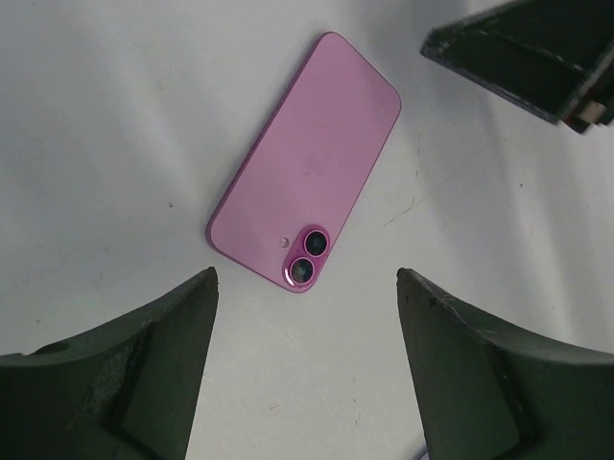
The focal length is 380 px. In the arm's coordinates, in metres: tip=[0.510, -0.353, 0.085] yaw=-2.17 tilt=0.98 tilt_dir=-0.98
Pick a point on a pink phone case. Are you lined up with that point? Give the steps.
Pink phone case: pixel (299, 181)
Spot straight below the gripper: (252, 265)
Error right in the image ≈ 0.027 m
Error up in the image ≈ 0.047 m
Image right, in the arm's axes = (cos(yaw), sin(yaw)) = (cos(-2.17), sin(-2.17)) = (-0.564, -0.826)
Image up, in the arm's axes = (-sin(yaw), cos(yaw)) = (0.826, -0.564)
Move = error right × image right + error up × image up = 0.027 × (-0.564, -0.826) + 0.047 × (0.826, -0.564) = (0.024, -0.049) m
Goal = tip + move = (0.510, -0.353) + (0.024, -0.049) = (0.534, -0.402) m
Distance to move = √(0.024² + (-0.049)²) = 0.055 m
Lined up (within 0.02 m)? 0.055 ≥ 0.02, so no
